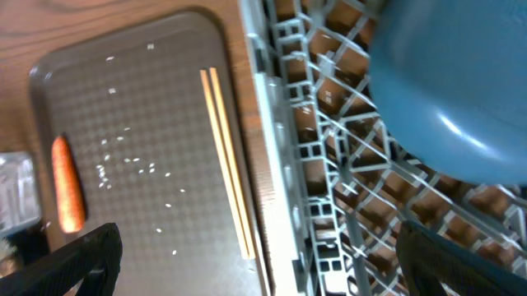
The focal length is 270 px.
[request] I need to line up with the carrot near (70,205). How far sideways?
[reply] 26.7 cm to the left
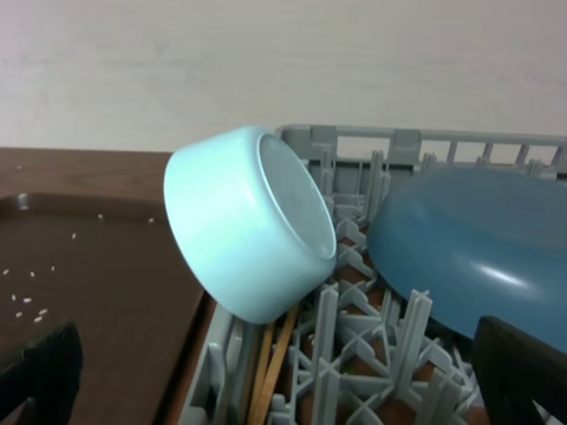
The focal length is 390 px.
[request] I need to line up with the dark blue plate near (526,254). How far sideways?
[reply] 14.9 cm to the right
